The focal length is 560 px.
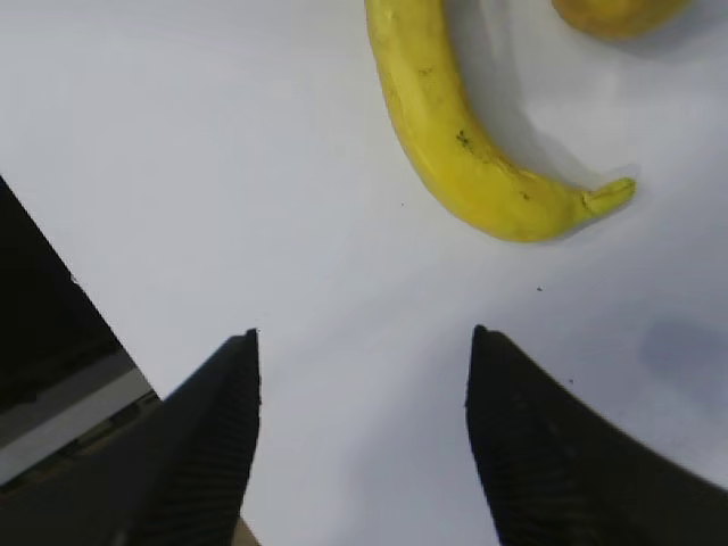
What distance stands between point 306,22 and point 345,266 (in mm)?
117

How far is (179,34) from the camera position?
0.261 meters

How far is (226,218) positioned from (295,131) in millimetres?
55

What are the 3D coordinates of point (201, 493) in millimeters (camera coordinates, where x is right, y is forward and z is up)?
(-24, 83, -36)

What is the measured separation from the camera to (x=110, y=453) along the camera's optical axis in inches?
2.99

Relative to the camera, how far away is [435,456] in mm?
297

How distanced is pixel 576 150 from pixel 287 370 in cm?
18.0

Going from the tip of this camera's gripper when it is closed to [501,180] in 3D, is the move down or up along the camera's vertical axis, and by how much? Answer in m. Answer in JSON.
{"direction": "up", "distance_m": 0.056}

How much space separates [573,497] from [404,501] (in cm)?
25.6

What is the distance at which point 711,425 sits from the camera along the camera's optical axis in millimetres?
294

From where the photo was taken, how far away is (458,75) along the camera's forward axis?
232 millimetres

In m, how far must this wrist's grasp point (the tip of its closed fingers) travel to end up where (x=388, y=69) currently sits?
0.150

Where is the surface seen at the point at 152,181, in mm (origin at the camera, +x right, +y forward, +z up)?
(-104, 273, 35)

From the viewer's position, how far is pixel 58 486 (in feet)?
0.223

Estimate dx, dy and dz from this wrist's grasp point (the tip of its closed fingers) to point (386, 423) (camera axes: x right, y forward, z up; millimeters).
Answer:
(11, 173, -65)

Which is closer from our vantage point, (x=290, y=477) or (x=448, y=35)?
(x=448, y=35)

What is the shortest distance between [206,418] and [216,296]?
0.668 feet

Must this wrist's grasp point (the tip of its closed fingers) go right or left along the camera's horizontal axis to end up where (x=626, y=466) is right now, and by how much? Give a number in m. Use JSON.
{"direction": "right", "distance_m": 0.034}

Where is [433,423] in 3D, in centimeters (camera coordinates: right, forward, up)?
(3.5, 29.4, -9.0)

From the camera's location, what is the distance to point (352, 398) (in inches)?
11.49

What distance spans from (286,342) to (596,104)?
0.191 m

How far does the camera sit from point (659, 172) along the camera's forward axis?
10.63 inches

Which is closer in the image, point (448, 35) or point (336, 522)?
point (448, 35)

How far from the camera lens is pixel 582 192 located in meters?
0.257
